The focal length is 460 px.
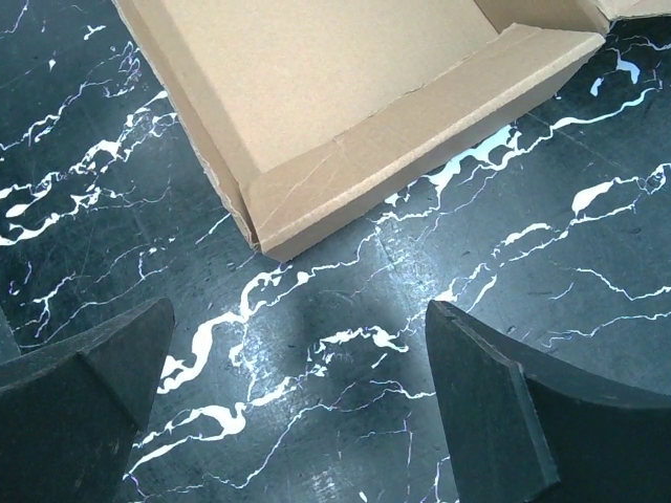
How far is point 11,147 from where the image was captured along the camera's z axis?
287 mm

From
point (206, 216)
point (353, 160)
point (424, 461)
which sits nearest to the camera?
point (353, 160)

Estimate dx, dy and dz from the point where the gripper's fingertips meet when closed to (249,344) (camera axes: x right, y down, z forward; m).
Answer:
(-0.037, 0.035, 0.112)

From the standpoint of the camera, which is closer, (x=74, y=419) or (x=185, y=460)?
(x=74, y=419)

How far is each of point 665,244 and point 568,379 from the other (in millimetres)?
222

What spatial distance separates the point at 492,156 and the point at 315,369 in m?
0.16

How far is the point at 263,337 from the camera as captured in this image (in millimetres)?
261

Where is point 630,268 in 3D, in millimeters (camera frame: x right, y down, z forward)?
(161, 9, 252)

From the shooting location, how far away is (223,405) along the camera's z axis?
0.847 ft

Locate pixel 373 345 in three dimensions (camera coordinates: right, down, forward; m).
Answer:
(0.021, 0.053, 0.256)

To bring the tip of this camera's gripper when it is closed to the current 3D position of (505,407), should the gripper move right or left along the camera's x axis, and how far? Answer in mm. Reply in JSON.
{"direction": "right", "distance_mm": 46}

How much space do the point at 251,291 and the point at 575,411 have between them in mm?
216

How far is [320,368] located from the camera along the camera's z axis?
25.7cm

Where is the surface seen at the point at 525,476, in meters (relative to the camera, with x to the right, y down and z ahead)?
(0.034, 0.040, 0.080)

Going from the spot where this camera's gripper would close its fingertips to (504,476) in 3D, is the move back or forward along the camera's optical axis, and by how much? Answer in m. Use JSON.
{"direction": "back", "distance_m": 0.060}

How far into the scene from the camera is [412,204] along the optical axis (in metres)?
0.26

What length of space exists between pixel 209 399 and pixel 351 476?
91 mm

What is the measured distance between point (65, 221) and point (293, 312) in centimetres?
15.6

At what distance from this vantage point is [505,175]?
0.26 metres

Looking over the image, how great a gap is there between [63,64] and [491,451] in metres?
0.33

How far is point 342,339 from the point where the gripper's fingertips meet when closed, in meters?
0.12

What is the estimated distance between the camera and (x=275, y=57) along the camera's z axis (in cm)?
27.8

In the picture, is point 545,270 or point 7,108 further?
point 7,108

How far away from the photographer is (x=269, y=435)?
0.25m

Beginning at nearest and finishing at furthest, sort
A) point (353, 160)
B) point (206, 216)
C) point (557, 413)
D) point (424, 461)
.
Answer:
point (557, 413) → point (353, 160) → point (424, 461) → point (206, 216)

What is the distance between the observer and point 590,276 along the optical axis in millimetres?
252
